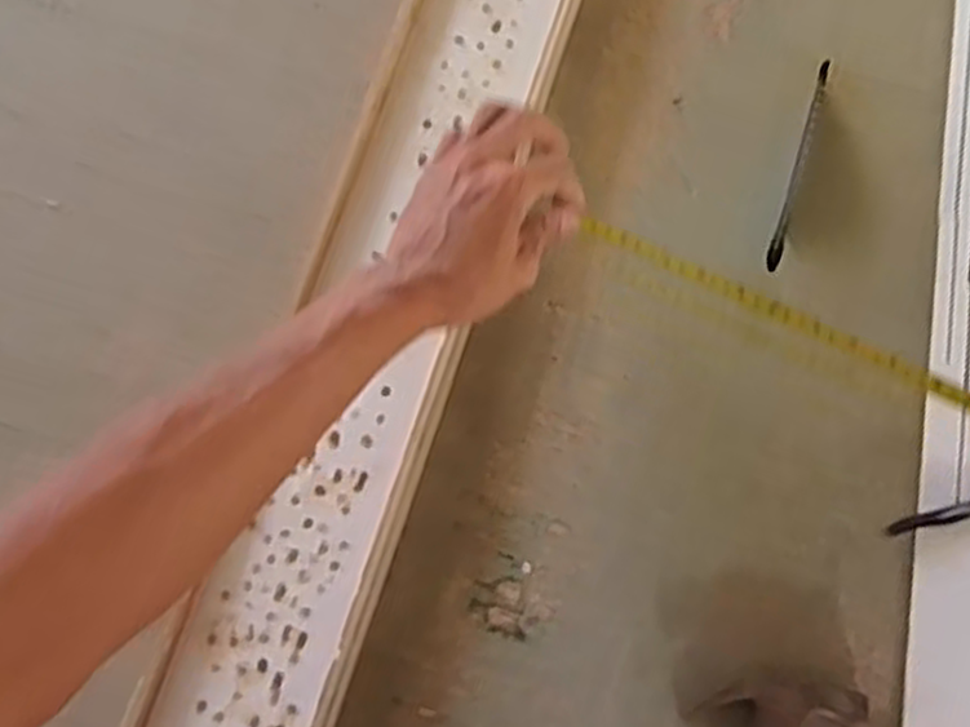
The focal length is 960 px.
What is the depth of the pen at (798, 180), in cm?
66.9
